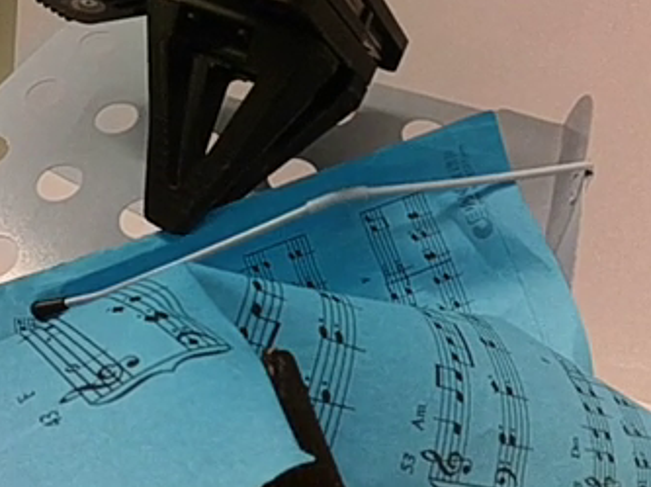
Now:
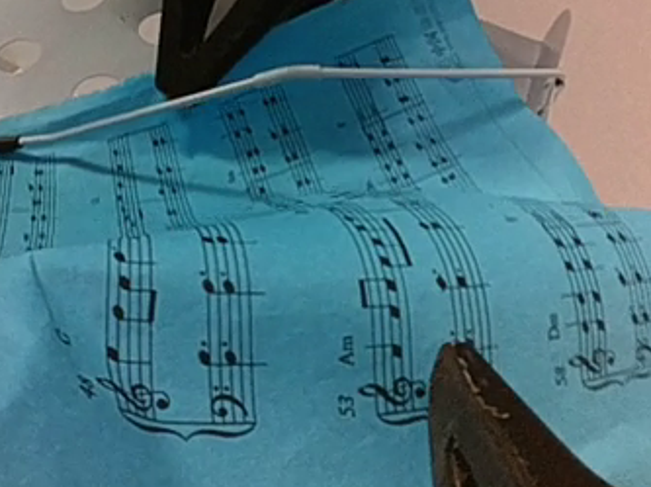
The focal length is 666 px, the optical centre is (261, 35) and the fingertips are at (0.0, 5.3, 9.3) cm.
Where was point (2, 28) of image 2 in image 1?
[40, 153]
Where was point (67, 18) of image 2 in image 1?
[103, 140]
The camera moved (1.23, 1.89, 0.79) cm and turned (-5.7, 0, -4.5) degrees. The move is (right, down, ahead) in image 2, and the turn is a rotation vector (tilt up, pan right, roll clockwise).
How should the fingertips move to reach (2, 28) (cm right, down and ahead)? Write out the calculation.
In image 1: (40, 153)
Lens distortion: too large to triangulate
Estimated depth ≈ 27.5 cm
Right of the camera ≈ -11.2 cm
Down from the camera ≈ -0.3 cm
From the fingertips = (right, down, depth) − fingertips = (-11.2, -0.3, 27.5) − (0.0, 5.3, 9.3) = (-11.2, -5.6, 18.2) cm
Is that point where the fingertips would close? no
